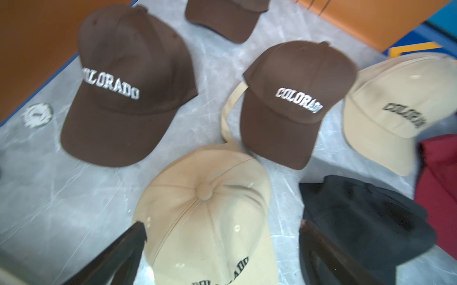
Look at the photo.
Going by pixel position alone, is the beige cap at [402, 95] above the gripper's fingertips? yes
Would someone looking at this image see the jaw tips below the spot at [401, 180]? yes
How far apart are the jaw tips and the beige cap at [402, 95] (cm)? approximately 41.2 centimeters
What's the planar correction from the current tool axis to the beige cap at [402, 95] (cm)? 33.5 centimeters to the right, 2.2 centimeters up
